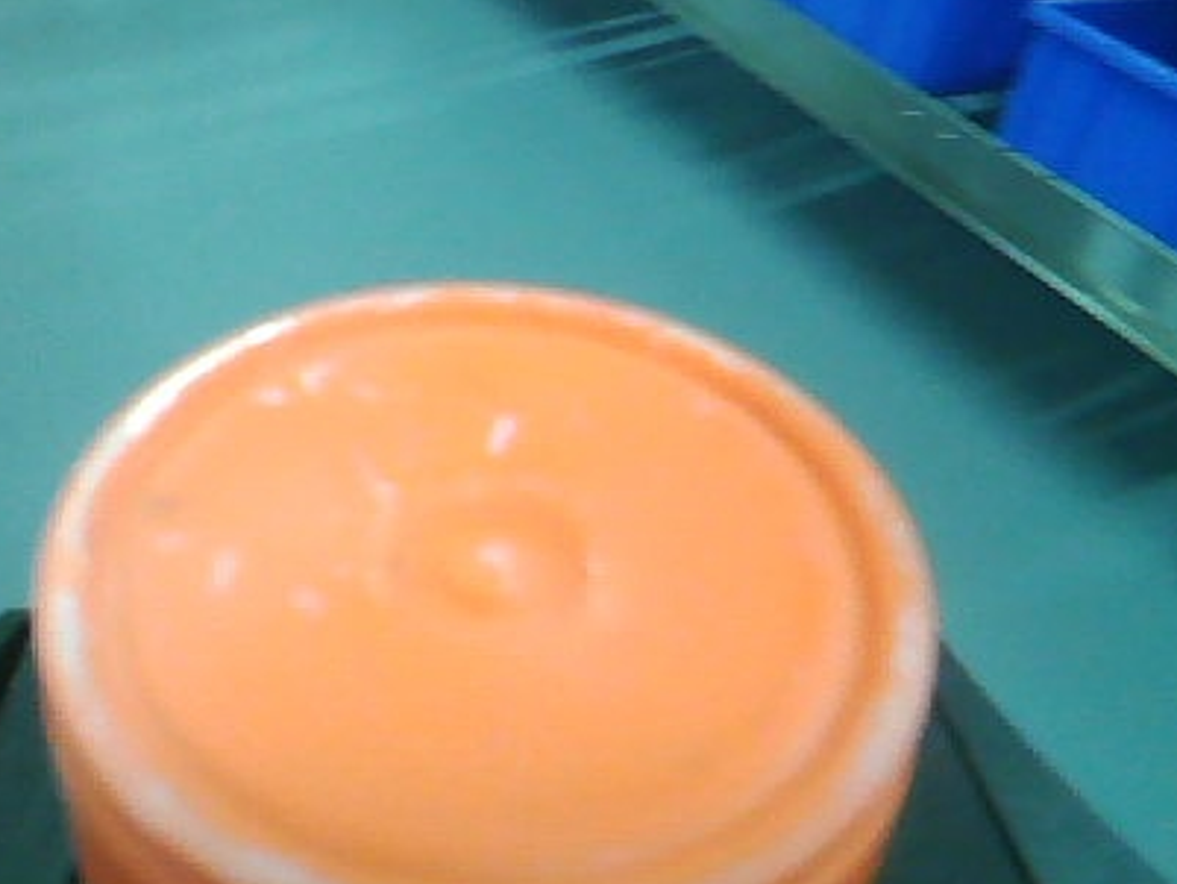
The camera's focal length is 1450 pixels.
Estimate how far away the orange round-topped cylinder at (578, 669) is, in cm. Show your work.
Actual size ≈ 5.1 cm
Edge pixels: (39, 669), (934, 669)
Apparent size = 934 - 39 = 895 px
Distance = focal length × actual size / apparent size = 1450 × 5.1 / 895 = 8.3 cm
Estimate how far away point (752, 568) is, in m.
0.09
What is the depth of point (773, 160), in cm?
227.5
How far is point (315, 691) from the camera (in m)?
0.08
